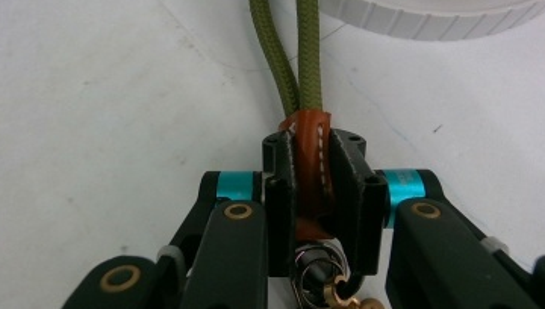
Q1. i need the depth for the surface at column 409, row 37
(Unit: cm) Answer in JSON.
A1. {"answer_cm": 12.7}

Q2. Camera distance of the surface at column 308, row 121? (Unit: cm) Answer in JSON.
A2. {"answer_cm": 9.0}

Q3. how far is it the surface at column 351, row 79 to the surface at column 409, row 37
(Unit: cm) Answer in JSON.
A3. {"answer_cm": 2.9}

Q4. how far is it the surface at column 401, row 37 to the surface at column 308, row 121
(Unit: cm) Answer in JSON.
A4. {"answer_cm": 6.7}

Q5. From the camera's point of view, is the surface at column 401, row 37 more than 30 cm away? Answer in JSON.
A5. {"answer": false}

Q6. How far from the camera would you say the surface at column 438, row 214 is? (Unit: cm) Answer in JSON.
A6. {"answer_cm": 6.8}

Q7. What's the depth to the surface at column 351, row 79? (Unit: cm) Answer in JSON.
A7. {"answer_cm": 12.5}

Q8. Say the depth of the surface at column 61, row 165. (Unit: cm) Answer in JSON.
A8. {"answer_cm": 11.8}

